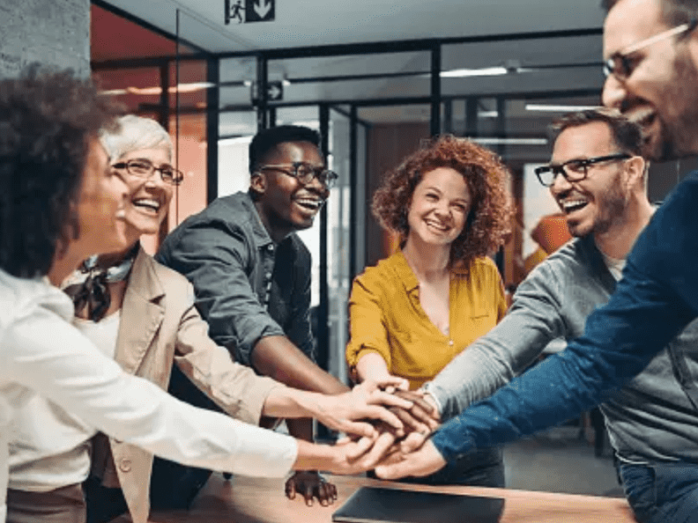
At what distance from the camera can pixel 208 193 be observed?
3195 mm

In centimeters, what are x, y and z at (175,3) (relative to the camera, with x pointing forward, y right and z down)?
(346, -75, -113)

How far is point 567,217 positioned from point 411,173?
639 mm

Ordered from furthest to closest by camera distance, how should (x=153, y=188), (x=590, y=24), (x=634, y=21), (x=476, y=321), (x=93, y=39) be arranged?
(x=590, y=24) > (x=93, y=39) > (x=476, y=321) > (x=153, y=188) > (x=634, y=21)

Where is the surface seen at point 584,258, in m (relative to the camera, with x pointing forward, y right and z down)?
(2.14, 0.64, -0.01)

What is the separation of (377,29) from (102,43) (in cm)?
146

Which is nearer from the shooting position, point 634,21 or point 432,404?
point 634,21

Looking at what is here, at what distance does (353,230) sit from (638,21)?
339 cm

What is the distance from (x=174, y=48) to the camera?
11.5 feet

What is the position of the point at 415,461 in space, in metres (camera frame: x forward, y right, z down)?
(1.91, 0.16, 0.48)

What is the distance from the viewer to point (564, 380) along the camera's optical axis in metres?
1.78

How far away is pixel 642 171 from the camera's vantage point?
2.15 metres

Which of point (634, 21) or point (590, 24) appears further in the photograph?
point (590, 24)

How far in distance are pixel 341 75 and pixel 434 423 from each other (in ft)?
9.20

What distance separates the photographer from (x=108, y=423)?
1403 millimetres

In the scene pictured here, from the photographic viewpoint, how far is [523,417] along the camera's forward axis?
1.79 m

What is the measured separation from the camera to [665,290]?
1.62 meters

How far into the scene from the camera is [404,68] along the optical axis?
4567mm

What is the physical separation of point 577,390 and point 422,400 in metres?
0.46

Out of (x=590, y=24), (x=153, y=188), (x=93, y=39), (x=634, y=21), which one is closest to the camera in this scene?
(x=634, y=21)

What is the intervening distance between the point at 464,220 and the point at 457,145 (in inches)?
10.5

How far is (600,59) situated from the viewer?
4334mm

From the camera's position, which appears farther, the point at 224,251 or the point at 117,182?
the point at 224,251
